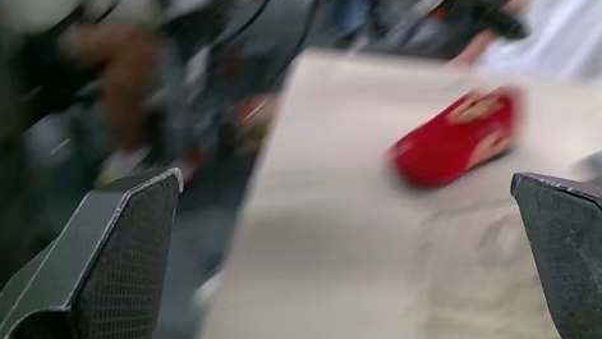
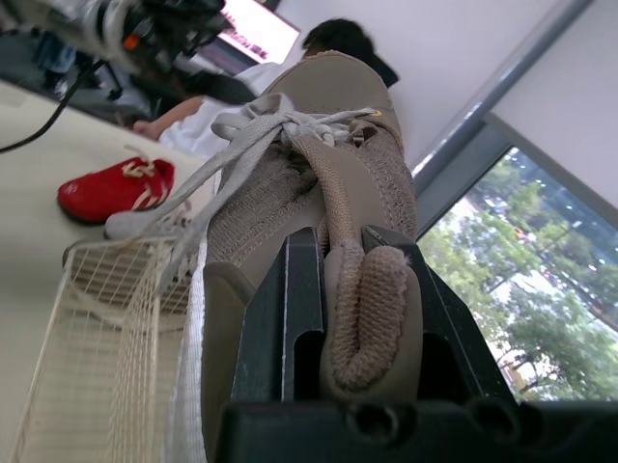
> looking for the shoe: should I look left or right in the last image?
Left
